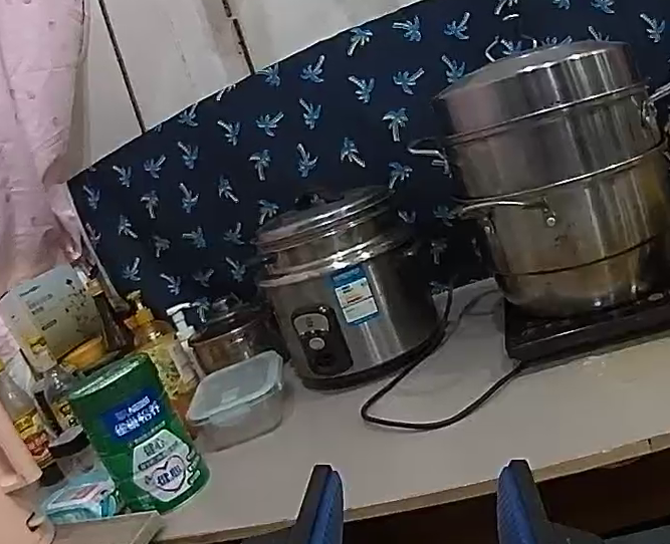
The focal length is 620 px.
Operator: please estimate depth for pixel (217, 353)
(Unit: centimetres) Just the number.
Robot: 111.7
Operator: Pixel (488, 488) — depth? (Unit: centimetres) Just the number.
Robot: 56.0
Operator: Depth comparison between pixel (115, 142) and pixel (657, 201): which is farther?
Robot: pixel (115, 142)
